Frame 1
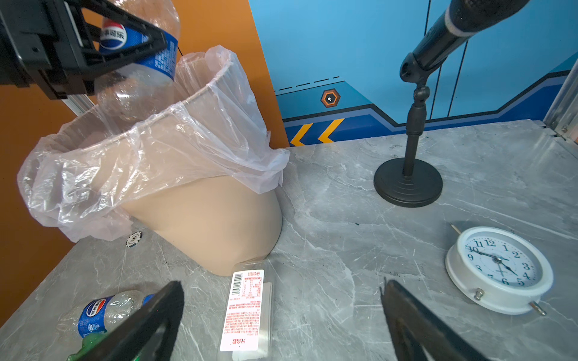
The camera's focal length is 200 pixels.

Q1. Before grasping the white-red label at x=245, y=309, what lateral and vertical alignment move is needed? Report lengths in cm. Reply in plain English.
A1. Go 4.7 centimetres to the left and 19.3 centimetres down.

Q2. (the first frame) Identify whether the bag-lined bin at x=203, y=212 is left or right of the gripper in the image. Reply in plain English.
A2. It's left for the bag-lined bin at x=203, y=212.

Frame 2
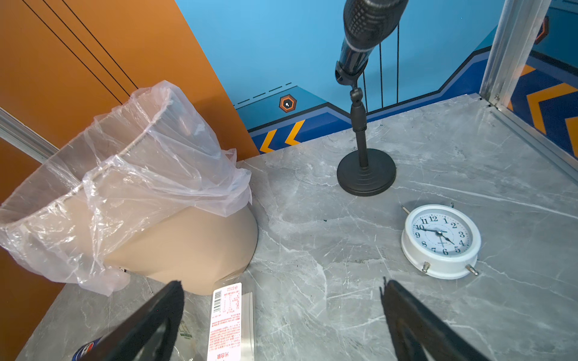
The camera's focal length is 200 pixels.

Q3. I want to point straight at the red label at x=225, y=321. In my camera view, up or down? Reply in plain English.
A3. That's a move down.

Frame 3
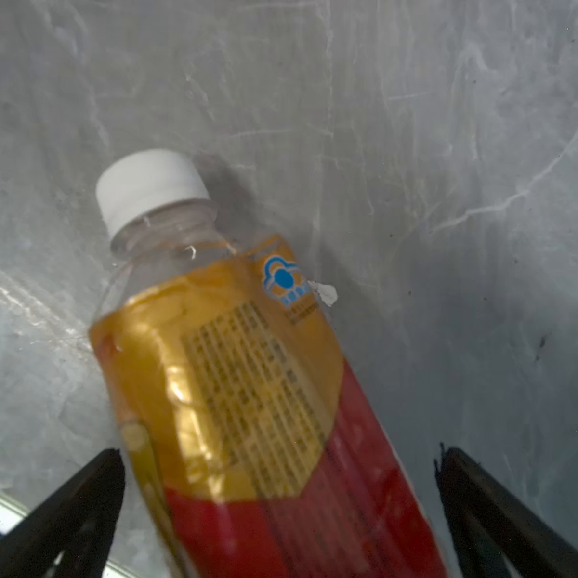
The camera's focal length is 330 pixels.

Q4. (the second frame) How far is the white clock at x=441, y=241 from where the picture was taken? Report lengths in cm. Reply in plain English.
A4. Roughly 26.9 centimetres.

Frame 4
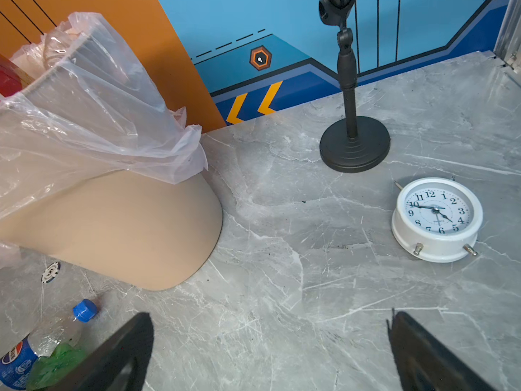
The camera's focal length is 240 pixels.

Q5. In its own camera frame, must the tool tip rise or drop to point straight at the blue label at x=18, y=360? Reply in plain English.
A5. It's down.

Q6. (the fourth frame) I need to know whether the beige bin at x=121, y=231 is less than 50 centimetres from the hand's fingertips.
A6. Yes

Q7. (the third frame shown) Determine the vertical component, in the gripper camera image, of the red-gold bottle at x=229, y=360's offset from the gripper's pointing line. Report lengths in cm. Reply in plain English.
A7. You need 4.2 centimetres up.

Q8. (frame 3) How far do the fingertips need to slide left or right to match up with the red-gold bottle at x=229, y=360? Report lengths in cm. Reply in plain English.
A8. Maybe 1.0 centimetres to the left.

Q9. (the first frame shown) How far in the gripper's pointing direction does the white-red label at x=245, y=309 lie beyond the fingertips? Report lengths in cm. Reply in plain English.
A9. Around 11.0 centimetres forward.

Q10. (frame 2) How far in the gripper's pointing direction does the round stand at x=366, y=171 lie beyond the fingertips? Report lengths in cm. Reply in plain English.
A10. 30.1 centimetres along the approach axis.

